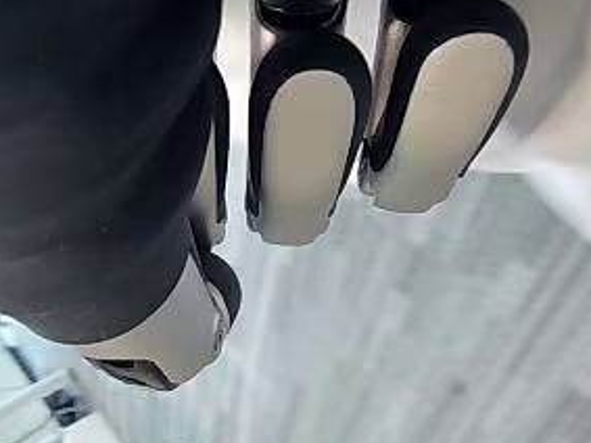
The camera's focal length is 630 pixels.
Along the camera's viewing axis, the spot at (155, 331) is 9.7 cm out.
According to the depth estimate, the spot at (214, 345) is 11.8 cm from the camera.
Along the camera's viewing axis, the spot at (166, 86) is 6.4 cm out.
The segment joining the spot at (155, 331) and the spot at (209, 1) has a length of 5.2 cm.
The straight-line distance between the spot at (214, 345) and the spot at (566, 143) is 8.6 cm.
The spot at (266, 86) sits 8.8 cm from the camera.
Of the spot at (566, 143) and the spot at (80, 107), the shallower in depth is the spot at (80, 107).
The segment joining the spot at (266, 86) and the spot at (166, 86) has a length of 2.6 cm.
